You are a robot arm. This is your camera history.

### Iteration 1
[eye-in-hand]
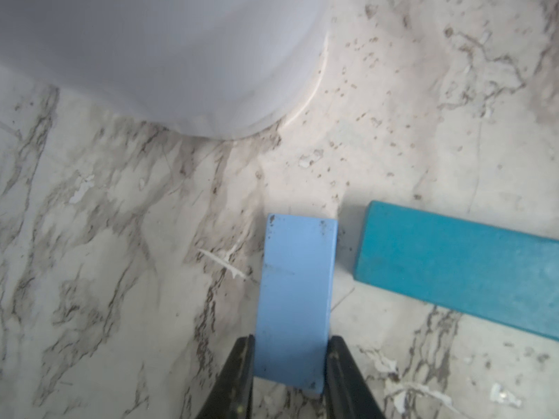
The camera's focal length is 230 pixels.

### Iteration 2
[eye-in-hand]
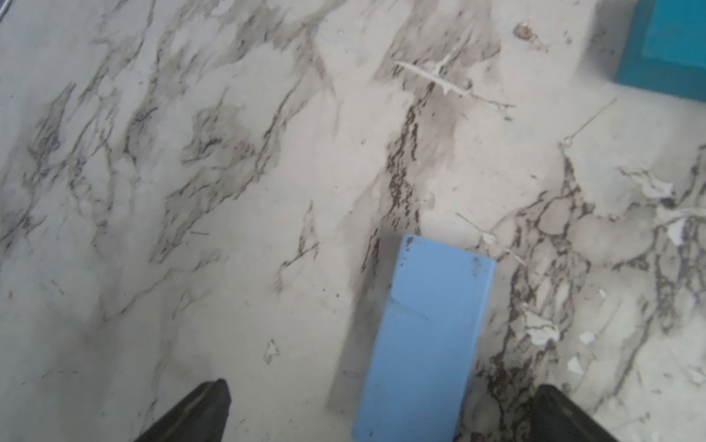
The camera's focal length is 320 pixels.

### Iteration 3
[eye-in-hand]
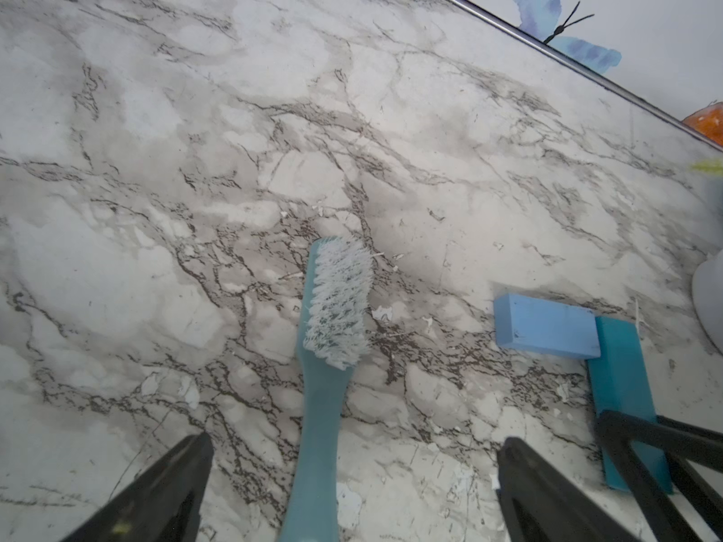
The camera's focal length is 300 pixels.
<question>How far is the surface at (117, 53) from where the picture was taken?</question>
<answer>about 20cm</answer>
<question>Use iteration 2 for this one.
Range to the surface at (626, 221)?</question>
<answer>about 10cm</answer>
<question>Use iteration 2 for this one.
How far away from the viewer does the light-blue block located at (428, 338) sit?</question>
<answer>about 9cm</answer>
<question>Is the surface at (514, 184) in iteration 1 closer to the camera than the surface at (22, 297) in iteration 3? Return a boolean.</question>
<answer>true</answer>
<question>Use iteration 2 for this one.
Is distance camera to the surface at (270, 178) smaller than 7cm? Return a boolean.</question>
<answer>false</answer>
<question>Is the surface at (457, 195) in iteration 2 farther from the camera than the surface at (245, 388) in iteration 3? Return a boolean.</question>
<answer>false</answer>
